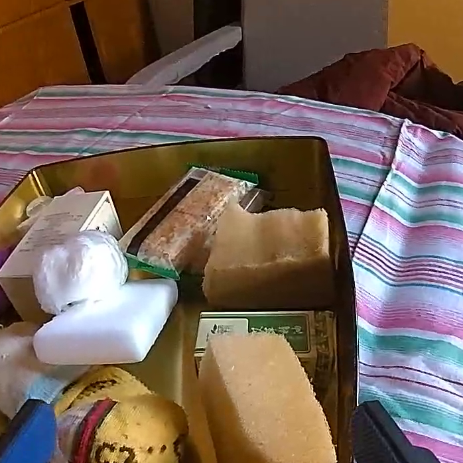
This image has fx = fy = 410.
The white soap bar at pixel (117, 329) doesn't move. Which direction in the frame, up or down, does the tan sponge at pixel (268, 425) have to travel to reach it?
up
Should the red cloth at pixel (389, 77) go down or up in the frame in order to reach the tan sponge at pixel (268, 425)?
down
Going by the photo, to move the tan sponge at pixel (268, 425) to where the white soap bar at pixel (117, 329) is, would you go right or left?
left
To put the red cloth at pixel (389, 77) where the white soap bar at pixel (117, 329) is, should it go right or left in the photo?
left
Does sliding the tan sponge at pixel (268, 425) across to the red cloth at pixel (389, 77) bring it closer to the camera or take it farther from the camera?
farther
